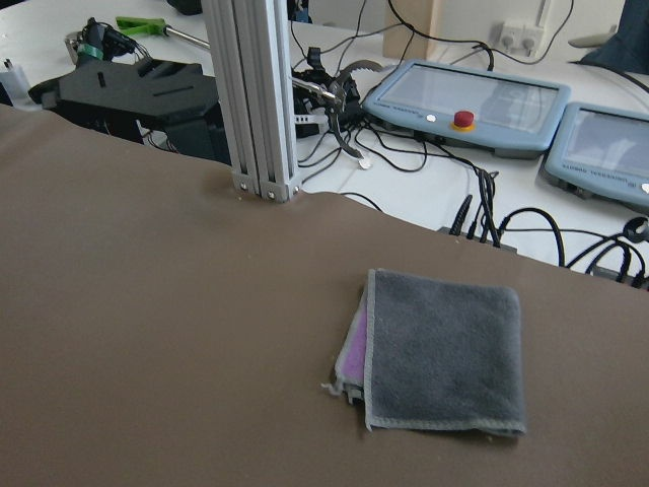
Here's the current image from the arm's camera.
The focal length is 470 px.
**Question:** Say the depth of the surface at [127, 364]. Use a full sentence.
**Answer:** The camera sees the surface at [127, 364] at a depth of 329 millimetres.

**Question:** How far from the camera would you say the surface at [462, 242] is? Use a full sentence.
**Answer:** The estimated depth of the surface at [462, 242] from the camera is 389 millimetres.

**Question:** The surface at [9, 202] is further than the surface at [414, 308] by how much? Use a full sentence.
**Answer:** The additional distance from the camera to the surface at [9, 202], beyond the surface at [414, 308], is 85 millimetres.

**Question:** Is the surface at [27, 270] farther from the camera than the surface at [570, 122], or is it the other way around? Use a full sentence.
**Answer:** Between the surface at [27, 270] and the surface at [570, 122], the greater distance from the camera belongs to the surface at [570, 122].

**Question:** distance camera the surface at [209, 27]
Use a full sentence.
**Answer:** The picture puts the surface at [209, 27] at a depth of 404 millimetres.

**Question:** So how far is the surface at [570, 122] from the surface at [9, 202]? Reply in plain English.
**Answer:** Straight-line distance, the surface at [570, 122] to the surface at [9, 202]: 719 millimetres.

